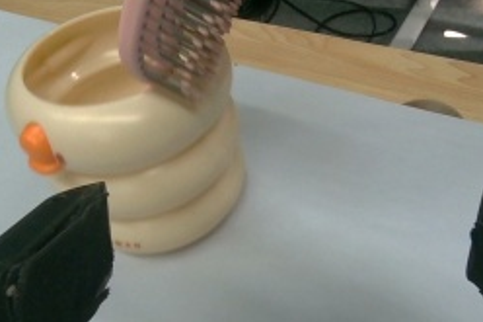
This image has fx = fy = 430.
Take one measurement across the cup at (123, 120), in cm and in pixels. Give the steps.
Physical size ≈ 12.4 cm
Edges: (108, 8), (141, 252)
Size in pixels = sqrt((141 - 108)^2 + (252 - 8)^2) = 246 px
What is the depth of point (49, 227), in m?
0.072
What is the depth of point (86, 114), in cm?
16.1
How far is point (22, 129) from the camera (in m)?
0.169
